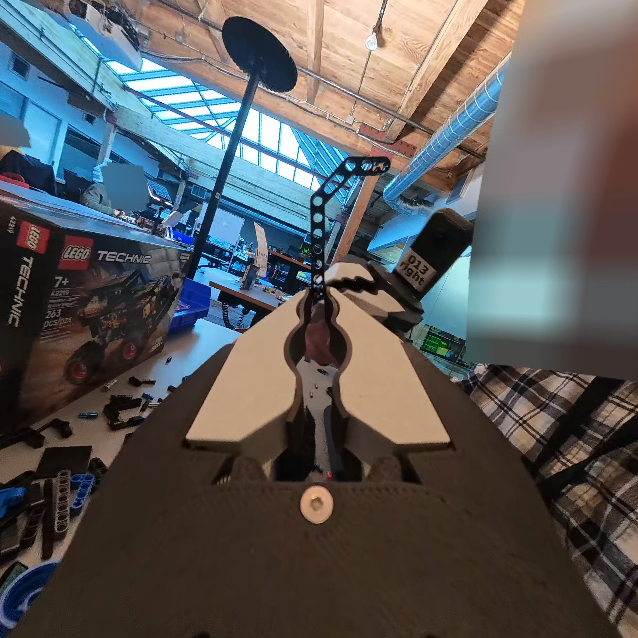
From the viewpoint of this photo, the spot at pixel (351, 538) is 4.5 cm away.
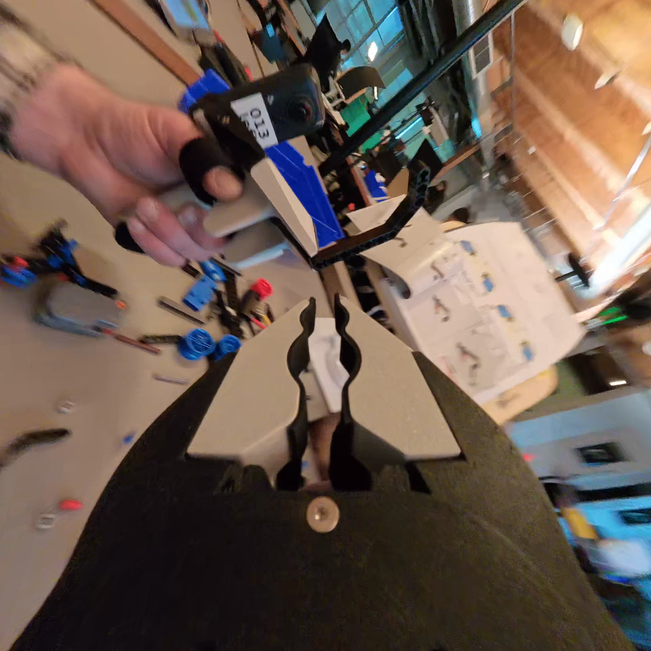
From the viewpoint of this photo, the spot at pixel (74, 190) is 27.9 cm away.
